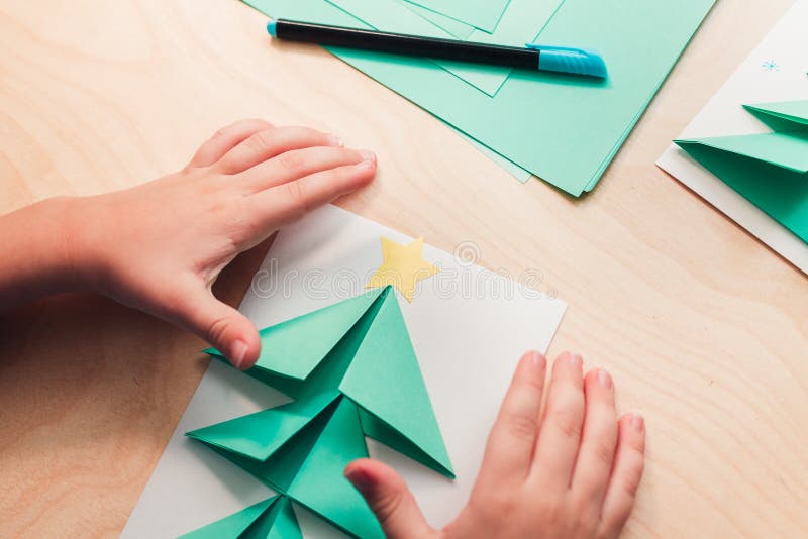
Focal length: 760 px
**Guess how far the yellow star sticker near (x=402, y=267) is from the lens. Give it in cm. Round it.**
35 centimetres

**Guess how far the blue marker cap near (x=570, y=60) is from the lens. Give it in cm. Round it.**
35 centimetres

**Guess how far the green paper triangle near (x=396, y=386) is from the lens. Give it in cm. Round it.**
33 centimetres

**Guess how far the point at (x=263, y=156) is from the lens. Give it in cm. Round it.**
35 centimetres

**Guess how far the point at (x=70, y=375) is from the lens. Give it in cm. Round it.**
34 centimetres

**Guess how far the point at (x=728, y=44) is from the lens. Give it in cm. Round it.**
36 centimetres

